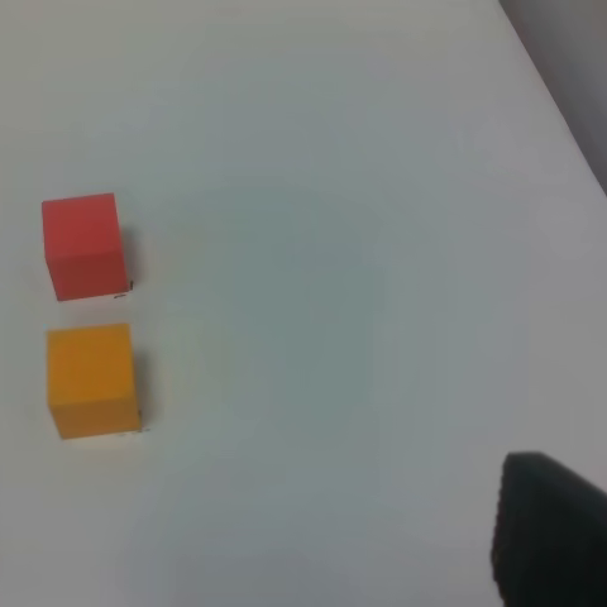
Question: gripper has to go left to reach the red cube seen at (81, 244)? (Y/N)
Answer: Y

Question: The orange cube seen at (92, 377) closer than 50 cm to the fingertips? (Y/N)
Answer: Y

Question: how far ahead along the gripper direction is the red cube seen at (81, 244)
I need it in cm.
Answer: Still 28.1 cm.

